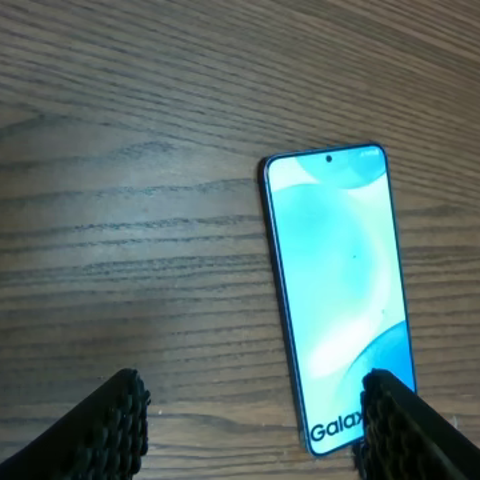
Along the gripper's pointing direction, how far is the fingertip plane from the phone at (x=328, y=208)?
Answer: 14 centimetres
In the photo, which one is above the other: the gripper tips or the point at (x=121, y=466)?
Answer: the gripper tips
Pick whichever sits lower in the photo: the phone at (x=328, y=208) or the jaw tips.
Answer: the jaw tips
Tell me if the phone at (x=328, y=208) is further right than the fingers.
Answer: yes
